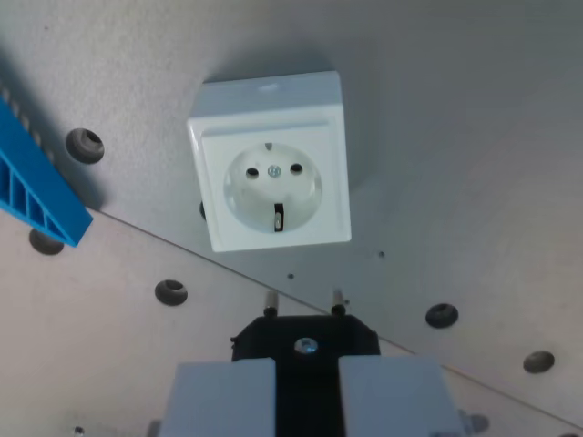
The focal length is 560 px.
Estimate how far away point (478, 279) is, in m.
0.30
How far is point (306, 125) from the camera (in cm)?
21.1
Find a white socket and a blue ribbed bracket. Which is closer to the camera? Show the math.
White socket: pixel (268, 134), depth ≈ 21.1 cm
Blue ribbed bracket: pixel (35, 195), depth ≈ 24.7 cm
Depths: 21.1 < 24.7
Answer: white socket
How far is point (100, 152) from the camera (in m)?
0.27
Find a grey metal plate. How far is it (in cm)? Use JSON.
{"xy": [465, 90], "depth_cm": 25.2}
